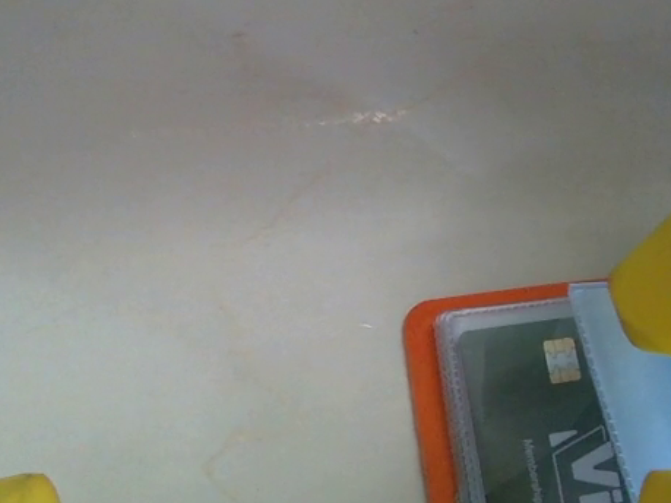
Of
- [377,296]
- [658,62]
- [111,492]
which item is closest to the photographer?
[111,492]

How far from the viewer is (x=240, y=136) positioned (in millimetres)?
160

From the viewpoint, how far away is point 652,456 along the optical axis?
14.5cm

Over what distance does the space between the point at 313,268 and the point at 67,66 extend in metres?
0.086

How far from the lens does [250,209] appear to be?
155 millimetres

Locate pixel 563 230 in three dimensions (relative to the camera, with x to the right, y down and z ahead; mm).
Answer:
(66, -6, 165)

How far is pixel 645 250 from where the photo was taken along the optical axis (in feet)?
0.299

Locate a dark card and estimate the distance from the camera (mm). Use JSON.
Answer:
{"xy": [550, 489], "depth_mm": 142}

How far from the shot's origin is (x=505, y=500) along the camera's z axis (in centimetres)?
14.0

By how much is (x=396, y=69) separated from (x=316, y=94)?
0.084 feet

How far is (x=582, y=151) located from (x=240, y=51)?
10.4cm

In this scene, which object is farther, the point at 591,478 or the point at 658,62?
the point at 658,62

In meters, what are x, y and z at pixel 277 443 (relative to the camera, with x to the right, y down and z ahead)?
(-0.015, 0.048, 0.140)

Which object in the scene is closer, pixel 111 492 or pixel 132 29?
pixel 111 492

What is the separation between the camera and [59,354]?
0.139 meters

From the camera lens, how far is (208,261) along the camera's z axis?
0.491 feet

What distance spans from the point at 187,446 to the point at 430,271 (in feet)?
0.254

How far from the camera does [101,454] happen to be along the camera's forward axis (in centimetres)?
13.4
